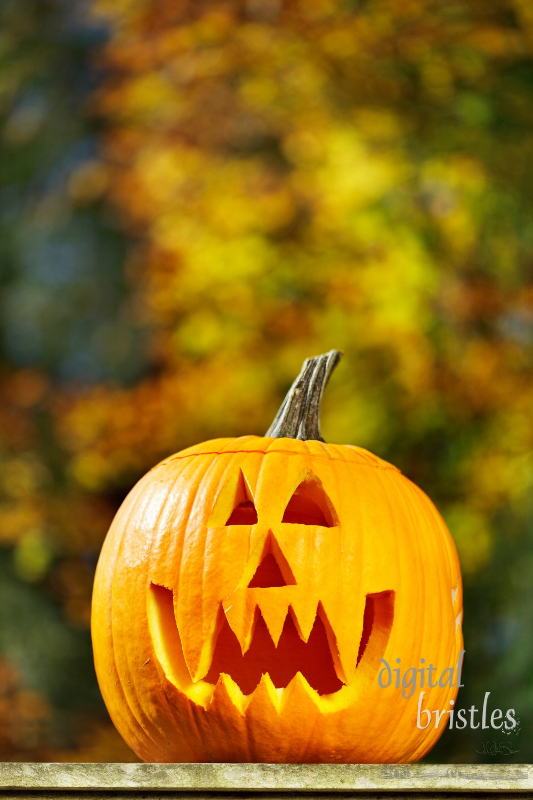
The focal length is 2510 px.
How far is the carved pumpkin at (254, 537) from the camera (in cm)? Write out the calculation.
Endpoints: (331, 350), (331, 762)
Physical span ≈ 31.4 cm
Span in the image = 762 - 350 = 412 px
Distance = focal length × physical span / span in the image = 2510 × 31.4 / 412 = 191.3 cm
